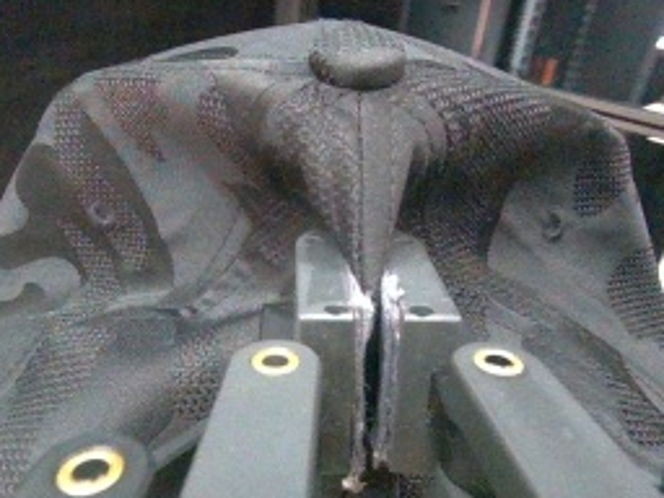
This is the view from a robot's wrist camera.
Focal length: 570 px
closer one? the spot at pixel <527, 35> / the cap at <177, 250>
A) the spot at pixel <527, 35>
B) the cap at <177, 250>
B) the cap at <177, 250>
Does the spot at pixel <29, 250> fall at a range of less than 200 mm from the camera?
A) No
B) Yes
B) Yes
Which is closer to where the photo was taken from, the spot at pixel <16, 29> or the spot at pixel <533, 27>?
A) the spot at pixel <533, 27>
B) the spot at pixel <16, 29>
B) the spot at pixel <16, 29>
In this picture, how far from the camera is the spot at pixel <159, 141>?
A) 255 mm
B) 146 mm
B) 146 mm
Compute the depth of the spot at pixel <89, 107> in camera coordinates.
A) 102 mm
B) 71 mm
C) 146 mm
D) 210 mm
C) 146 mm
Distance from camera to the spot at pixel <71, 247>: does it exceed 90 mm?
A) Yes
B) No
A) Yes
How far is it from the cap at <177, 250> over to the spot at pixel <16, 29>?
A) 1333 mm
B) 648 mm
A) 1333 mm
how far the spot at pixel <71, 247> from the spot at pixel <159, 141>
A) 6 mm
B) 38 mm
C) 20 mm
D) 11 mm
B) 38 mm
